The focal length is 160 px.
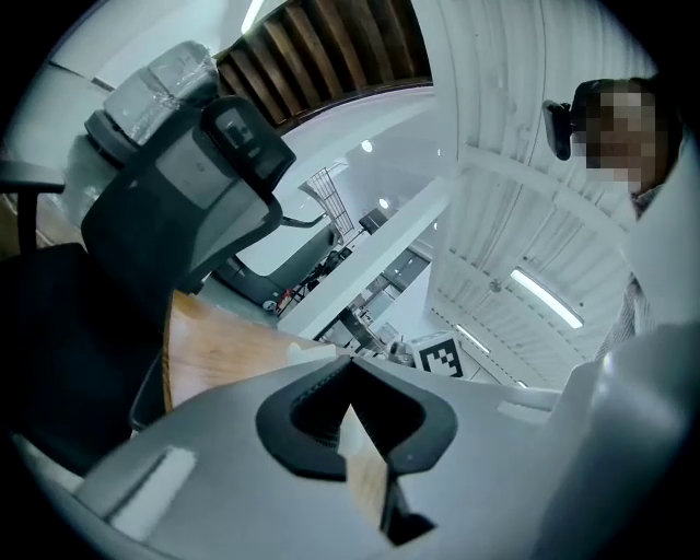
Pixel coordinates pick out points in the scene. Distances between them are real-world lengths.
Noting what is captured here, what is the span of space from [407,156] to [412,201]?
3.63m

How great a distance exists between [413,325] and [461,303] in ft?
7.33

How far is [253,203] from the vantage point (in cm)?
43.0

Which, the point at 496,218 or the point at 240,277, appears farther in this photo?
the point at 496,218

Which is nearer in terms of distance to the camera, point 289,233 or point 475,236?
point 289,233

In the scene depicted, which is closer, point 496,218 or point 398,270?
point 496,218

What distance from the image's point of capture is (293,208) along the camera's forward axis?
1.18m

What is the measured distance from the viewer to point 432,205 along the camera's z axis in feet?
4.71

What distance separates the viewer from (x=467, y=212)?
1.99m

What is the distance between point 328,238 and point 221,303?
1001mm

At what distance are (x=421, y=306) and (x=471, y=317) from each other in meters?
2.18

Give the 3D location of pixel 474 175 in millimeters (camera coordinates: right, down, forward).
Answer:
(1462, -1217, 1489)

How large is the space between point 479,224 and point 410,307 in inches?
184.57

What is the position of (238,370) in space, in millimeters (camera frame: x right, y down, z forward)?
(-196, 162, 238)

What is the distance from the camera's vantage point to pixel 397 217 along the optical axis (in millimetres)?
1479

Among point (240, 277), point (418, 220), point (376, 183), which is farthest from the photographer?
point (376, 183)

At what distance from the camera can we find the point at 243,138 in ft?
1.10

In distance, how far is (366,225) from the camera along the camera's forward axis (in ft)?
6.67

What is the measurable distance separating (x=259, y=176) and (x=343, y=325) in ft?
5.66

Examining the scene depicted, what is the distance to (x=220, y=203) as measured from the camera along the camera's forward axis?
0.38 m

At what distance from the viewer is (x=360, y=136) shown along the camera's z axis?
821mm

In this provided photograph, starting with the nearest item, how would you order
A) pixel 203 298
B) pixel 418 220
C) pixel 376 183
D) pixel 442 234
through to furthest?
1. pixel 203 298
2. pixel 418 220
3. pixel 442 234
4. pixel 376 183

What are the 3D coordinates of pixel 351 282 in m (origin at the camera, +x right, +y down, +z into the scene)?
(0.013, 0.033, 1.320)
